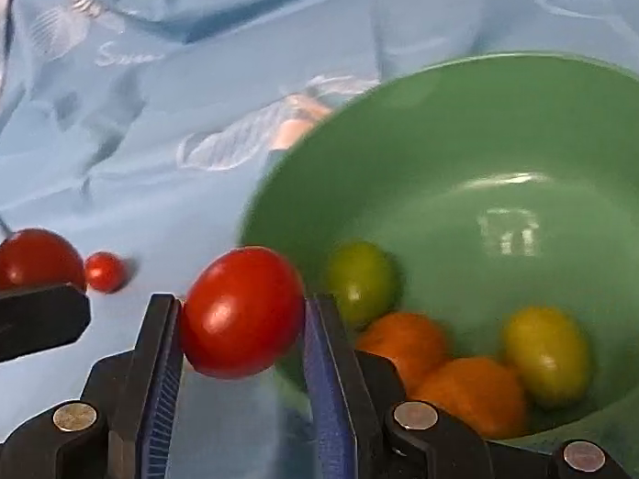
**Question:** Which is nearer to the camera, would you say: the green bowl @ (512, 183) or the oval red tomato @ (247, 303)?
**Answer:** The oval red tomato

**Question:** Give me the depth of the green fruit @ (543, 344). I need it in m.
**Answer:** Around 0.19 metres

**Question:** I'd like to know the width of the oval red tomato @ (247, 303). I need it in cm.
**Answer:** Around 3 centimetres

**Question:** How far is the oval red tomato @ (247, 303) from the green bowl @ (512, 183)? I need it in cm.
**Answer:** Around 22 centimetres

